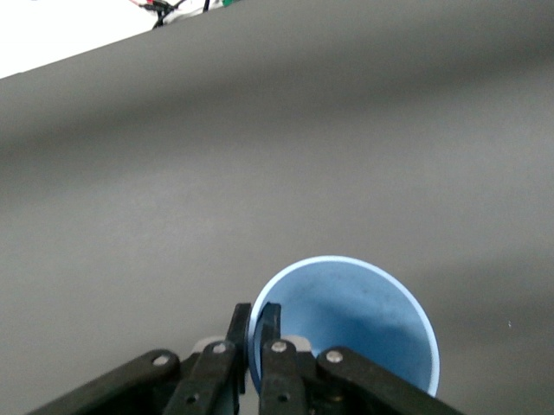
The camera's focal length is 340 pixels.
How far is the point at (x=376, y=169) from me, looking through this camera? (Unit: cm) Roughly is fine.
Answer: 43 cm
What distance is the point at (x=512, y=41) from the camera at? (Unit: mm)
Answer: 415 mm
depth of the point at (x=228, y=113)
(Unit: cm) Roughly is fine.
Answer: 46 cm
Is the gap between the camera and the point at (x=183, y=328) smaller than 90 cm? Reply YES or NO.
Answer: YES
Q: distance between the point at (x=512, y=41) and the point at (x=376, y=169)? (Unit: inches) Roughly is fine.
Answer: 9 in
